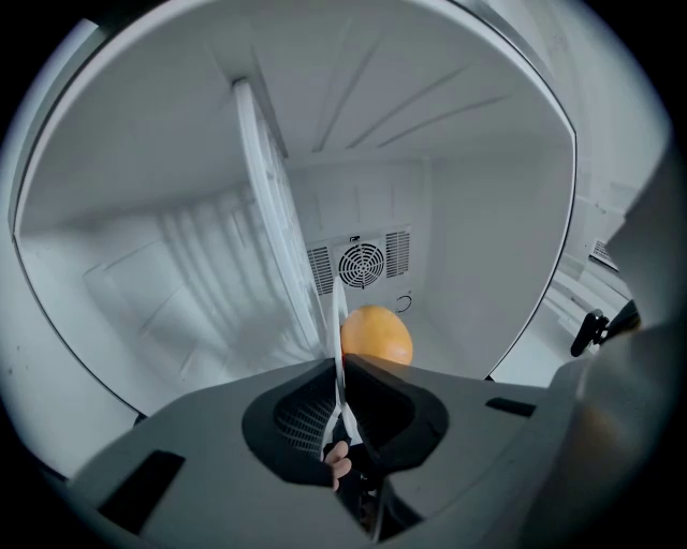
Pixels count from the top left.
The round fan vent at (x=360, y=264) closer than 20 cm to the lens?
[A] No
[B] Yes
A
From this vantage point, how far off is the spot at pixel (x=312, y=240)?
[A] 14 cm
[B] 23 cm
B
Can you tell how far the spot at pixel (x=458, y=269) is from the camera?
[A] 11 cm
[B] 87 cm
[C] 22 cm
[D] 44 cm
C
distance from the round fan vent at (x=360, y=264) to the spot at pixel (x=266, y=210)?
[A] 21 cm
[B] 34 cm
A
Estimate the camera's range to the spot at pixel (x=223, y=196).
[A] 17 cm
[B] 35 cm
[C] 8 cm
A
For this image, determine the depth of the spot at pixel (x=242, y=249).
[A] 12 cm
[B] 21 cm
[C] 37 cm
B
